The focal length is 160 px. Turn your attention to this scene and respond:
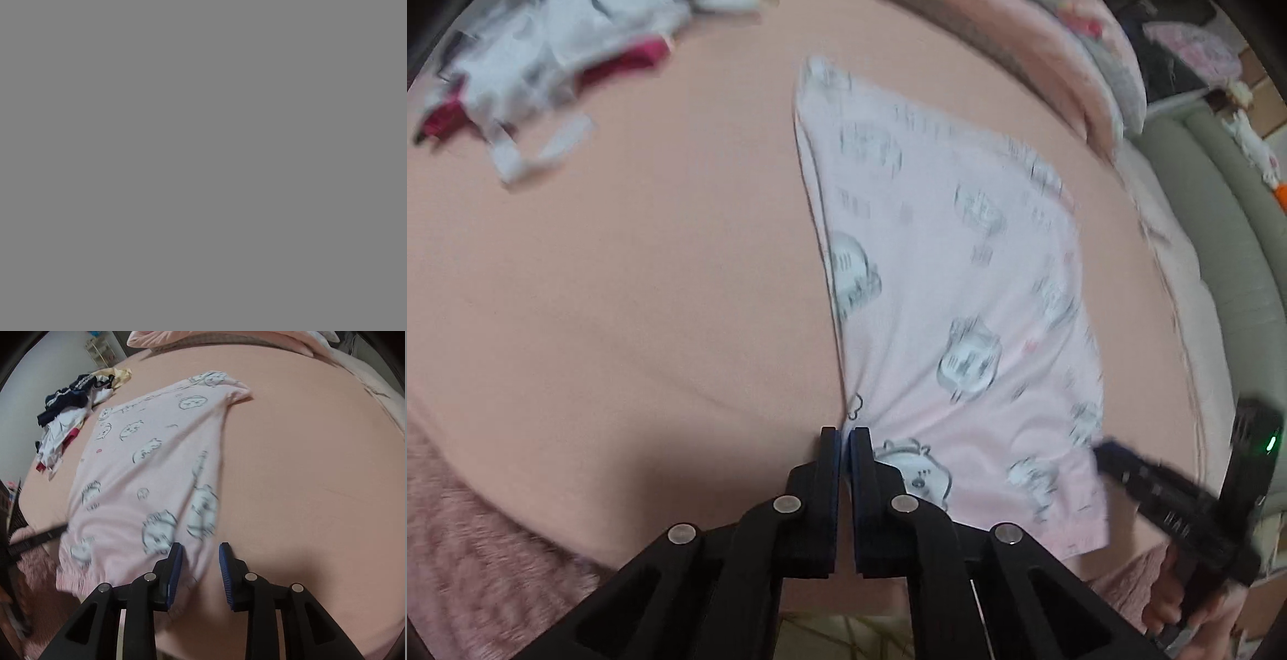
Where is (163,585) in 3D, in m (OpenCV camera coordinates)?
(-0.019, 0.041, 0.073)

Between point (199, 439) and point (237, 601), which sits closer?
point (237, 601)

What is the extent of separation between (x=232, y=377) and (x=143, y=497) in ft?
0.892

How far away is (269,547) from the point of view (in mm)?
112

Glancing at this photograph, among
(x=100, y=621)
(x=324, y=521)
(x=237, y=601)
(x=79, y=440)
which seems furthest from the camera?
(x=79, y=440)

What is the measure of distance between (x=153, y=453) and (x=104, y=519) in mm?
87

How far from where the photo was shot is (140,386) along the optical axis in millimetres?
288

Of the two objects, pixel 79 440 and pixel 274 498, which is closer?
pixel 274 498

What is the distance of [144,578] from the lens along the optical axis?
7.6cm

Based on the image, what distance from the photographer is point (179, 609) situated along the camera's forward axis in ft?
0.344

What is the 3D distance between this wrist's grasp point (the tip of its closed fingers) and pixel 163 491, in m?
0.063

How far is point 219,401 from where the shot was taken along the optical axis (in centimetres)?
17.1

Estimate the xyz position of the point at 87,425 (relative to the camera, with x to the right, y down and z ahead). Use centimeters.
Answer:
(-30.4, -21.9, 29.1)

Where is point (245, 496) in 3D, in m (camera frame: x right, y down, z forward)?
(0.039, -0.009, 0.133)

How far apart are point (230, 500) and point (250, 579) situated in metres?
0.075

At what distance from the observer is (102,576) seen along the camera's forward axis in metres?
0.117

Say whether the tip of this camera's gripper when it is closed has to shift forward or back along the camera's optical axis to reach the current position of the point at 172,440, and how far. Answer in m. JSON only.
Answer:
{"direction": "forward", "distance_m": 0.030}

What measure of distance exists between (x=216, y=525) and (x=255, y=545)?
3.6 cm

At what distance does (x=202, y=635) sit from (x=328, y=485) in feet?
0.578

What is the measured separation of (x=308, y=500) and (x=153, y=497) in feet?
0.467

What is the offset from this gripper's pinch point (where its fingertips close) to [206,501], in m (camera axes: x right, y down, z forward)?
(0.004, -0.041, 0.002)

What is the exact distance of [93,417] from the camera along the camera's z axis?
0.991 ft

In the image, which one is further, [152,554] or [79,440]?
[79,440]

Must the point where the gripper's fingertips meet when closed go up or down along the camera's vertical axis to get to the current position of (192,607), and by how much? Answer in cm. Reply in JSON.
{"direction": "down", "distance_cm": 4.3}

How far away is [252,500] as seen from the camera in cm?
13.0

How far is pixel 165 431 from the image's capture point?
168mm

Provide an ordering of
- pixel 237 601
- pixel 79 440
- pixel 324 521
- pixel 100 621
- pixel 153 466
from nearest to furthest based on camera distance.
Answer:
pixel 100 621 → pixel 237 601 → pixel 324 521 → pixel 153 466 → pixel 79 440
